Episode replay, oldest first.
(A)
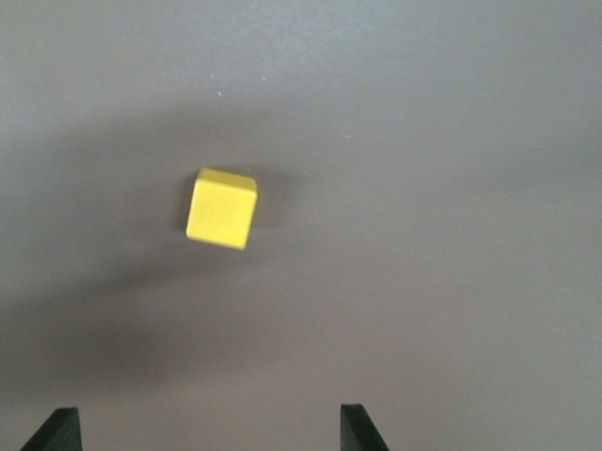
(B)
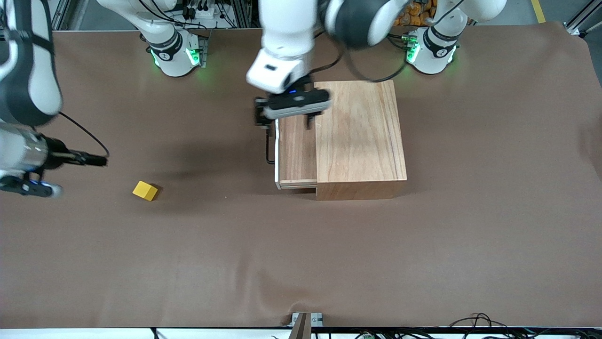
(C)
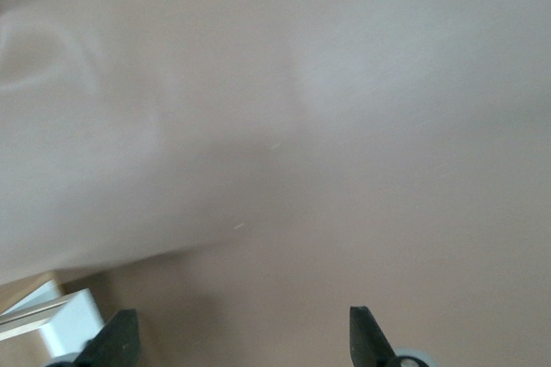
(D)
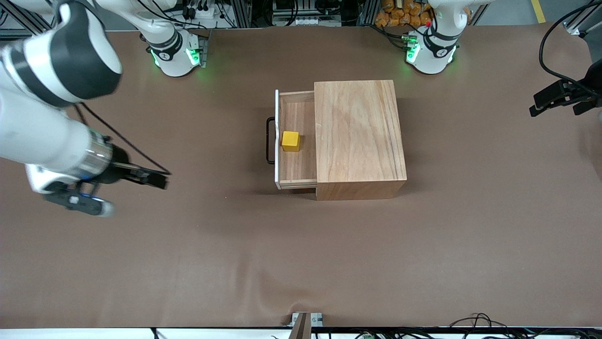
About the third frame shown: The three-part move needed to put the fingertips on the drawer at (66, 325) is 0.226 meters to the left, 0.139 meters down and 0.246 meters forward.
